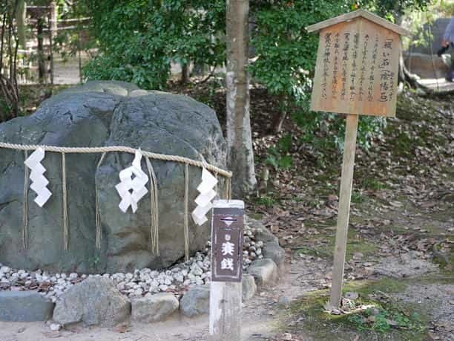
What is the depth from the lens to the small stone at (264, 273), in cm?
548.8
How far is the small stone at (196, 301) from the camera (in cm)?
481.6
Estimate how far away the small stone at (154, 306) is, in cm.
476.6
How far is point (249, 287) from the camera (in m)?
5.145
